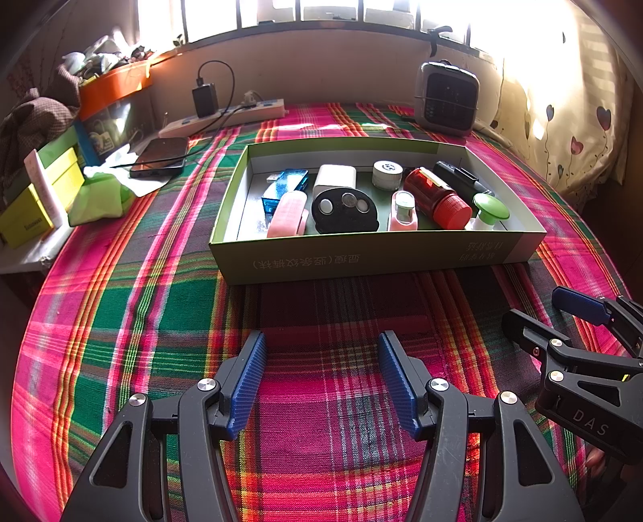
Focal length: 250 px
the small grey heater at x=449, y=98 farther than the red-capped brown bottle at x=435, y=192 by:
13.5 centimetres.
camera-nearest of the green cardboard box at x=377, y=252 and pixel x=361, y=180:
The green cardboard box at x=377, y=252.
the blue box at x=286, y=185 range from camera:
18.8 centimetres.
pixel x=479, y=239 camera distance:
13.1 centimetres.
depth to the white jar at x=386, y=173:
19.8 centimetres.
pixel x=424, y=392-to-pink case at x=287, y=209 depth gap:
8.4 centimetres.
